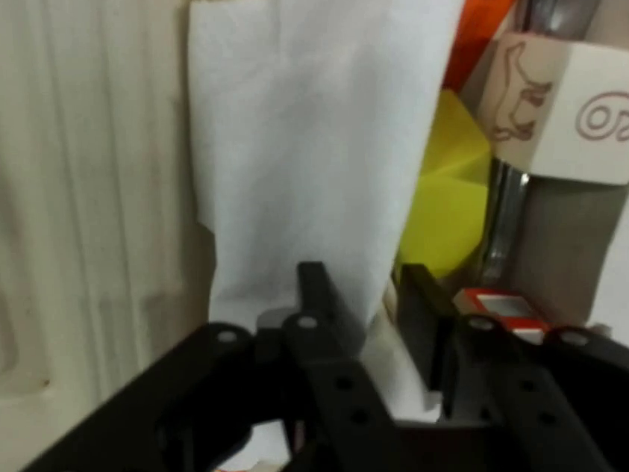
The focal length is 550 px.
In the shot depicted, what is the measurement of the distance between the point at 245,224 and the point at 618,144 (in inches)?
3.64

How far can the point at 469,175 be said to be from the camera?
0.141 m

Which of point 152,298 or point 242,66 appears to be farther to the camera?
point 152,298

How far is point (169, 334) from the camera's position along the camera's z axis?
0.623 feet

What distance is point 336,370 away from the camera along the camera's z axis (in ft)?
0.333

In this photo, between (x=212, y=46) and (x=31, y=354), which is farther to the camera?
(x=31, y=354)

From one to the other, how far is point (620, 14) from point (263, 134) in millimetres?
90

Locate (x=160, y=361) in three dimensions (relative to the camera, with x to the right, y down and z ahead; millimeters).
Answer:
(-31, 26, 108)

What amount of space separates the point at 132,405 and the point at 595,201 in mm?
121

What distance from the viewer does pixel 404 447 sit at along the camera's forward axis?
3.14 inches

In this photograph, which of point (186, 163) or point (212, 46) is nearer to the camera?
point (212, 46)

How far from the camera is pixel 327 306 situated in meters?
0.141

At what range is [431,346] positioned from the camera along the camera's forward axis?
0.472 feet

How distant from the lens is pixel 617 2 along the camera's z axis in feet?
0.461

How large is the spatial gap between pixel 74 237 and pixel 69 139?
3.5 cm

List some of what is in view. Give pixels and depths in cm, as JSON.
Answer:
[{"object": "white paper napkin", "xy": [312, 145], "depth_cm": 14.6}]

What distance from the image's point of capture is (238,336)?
0.390 feet

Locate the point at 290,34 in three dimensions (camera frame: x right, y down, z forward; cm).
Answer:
(-0.6, -4.9, 13.3)
